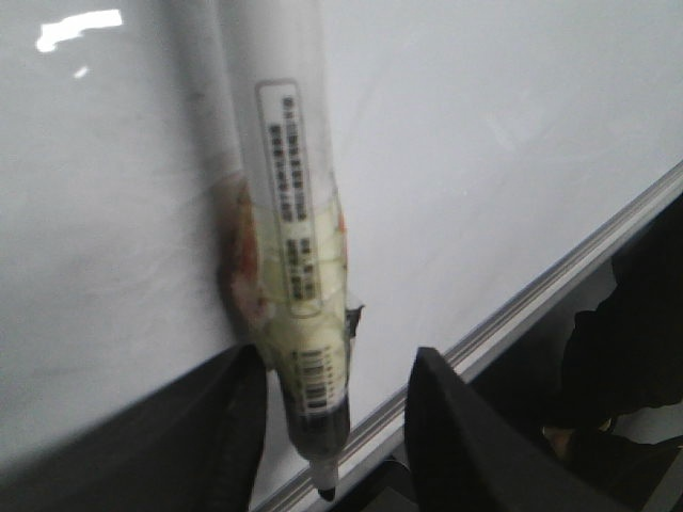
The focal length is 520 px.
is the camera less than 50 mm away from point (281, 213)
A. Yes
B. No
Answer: B
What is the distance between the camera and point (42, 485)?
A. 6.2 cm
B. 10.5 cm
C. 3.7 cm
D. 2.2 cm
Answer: B
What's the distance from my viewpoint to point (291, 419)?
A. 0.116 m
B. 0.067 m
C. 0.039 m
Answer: A
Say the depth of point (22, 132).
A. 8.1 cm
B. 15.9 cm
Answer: A
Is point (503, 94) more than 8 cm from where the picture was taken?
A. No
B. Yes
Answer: B
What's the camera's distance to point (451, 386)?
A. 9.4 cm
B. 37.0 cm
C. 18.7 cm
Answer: A
